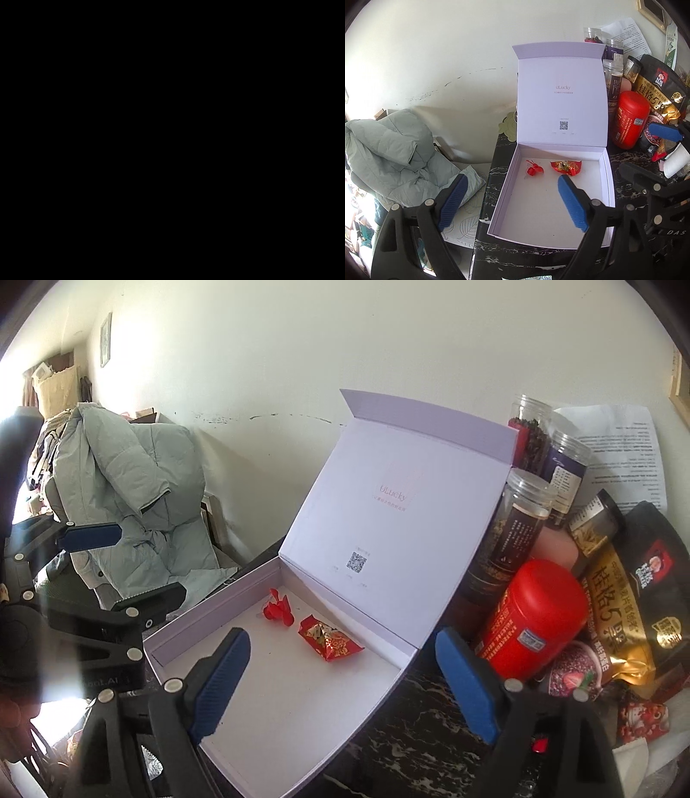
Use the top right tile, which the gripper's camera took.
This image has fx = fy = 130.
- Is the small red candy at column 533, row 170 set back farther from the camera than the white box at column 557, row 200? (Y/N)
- Y.
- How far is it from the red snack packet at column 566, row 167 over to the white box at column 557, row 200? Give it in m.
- Approximately 0.081 m.
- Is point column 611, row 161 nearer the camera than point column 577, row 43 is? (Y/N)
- N.
